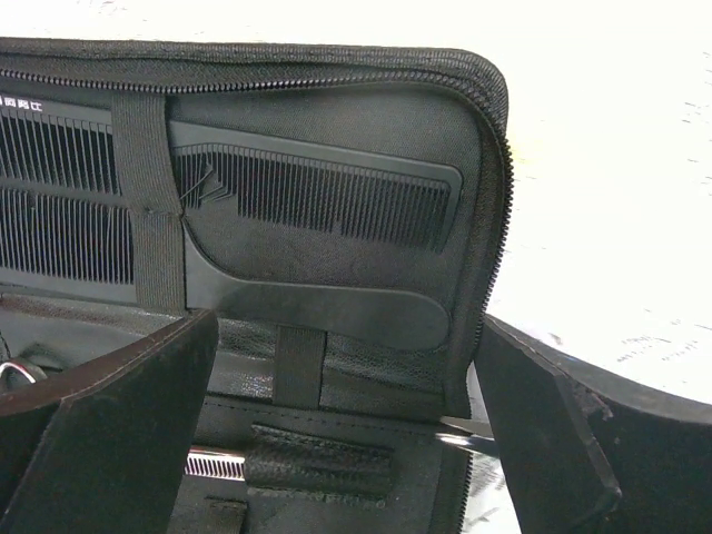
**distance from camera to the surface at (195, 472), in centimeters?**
16.2 cm

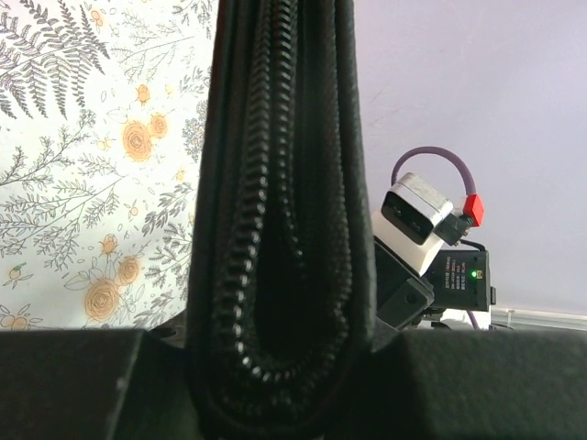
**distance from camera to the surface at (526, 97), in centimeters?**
58.6 cm

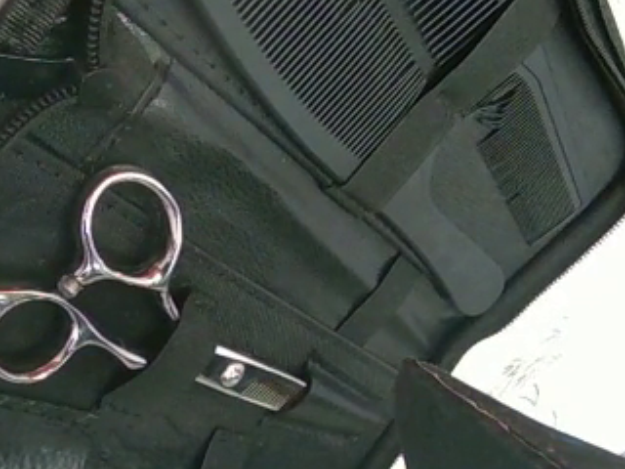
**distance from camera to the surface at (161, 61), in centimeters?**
15.9 cm

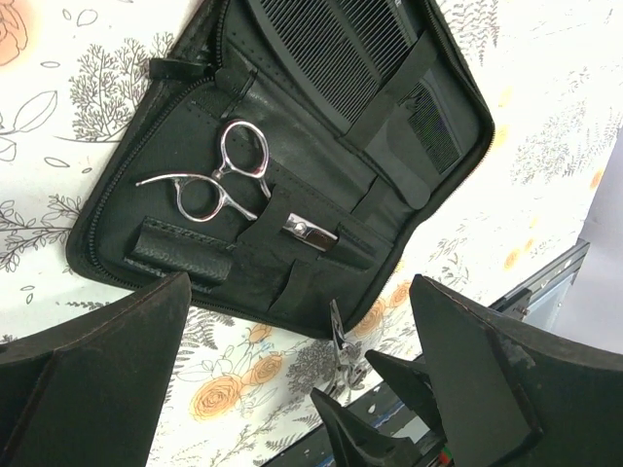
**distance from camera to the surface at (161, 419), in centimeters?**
24.5 cm

